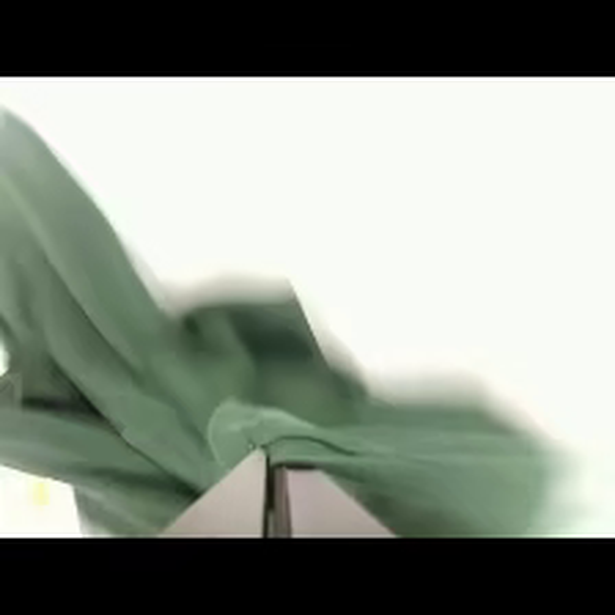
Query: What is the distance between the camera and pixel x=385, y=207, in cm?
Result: It's 32.0 centimetres away.
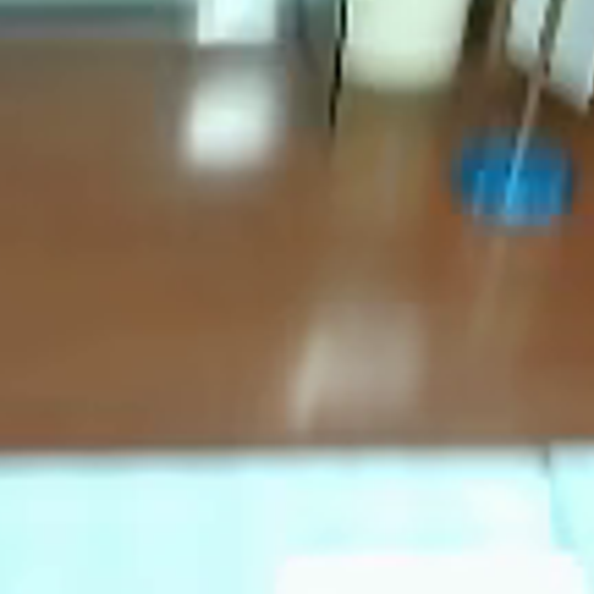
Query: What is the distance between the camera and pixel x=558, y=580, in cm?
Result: It's 71.9 centimetres away.
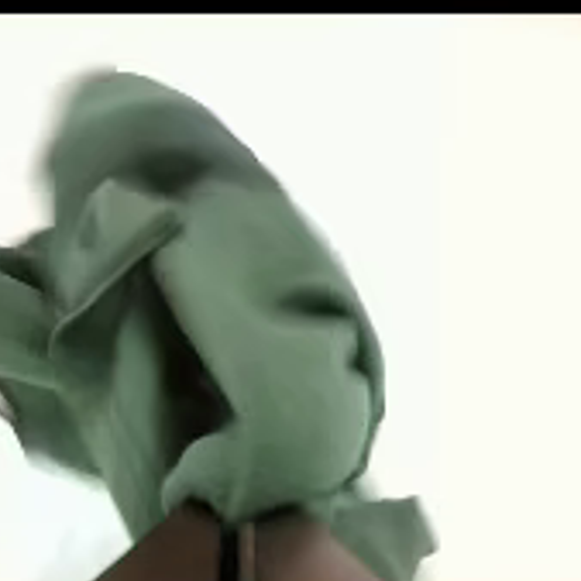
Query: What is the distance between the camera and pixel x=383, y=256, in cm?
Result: It's 57.9 centimetres away.
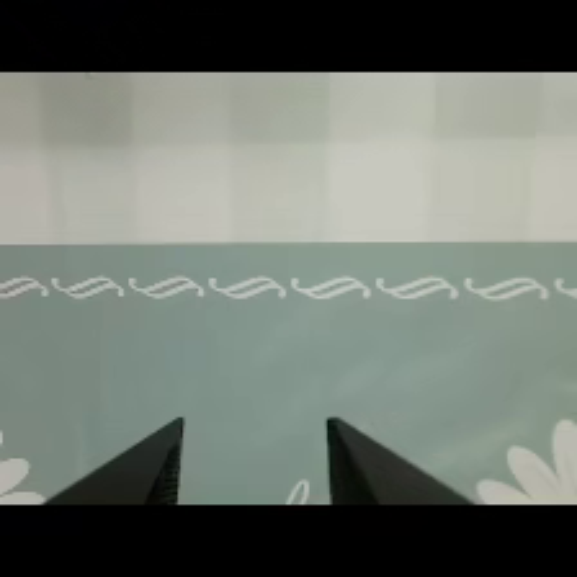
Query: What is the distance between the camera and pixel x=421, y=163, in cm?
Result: It's 23.7 centimetres away.
